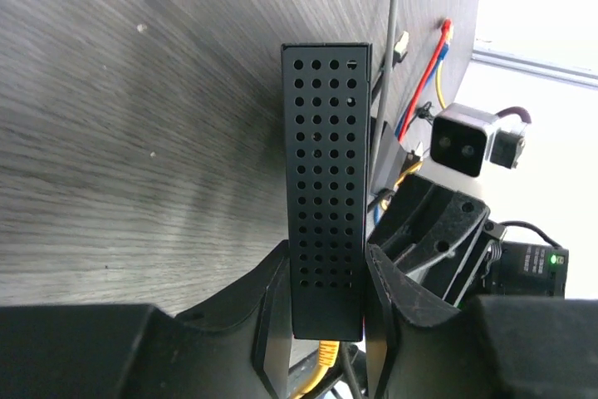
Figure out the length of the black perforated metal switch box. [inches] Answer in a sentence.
The longest side of the black perforated metal switch box is approximately 3.7 inches.
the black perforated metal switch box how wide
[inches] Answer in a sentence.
The estimated width of the black perforated metal switch box is 0.9 inches.
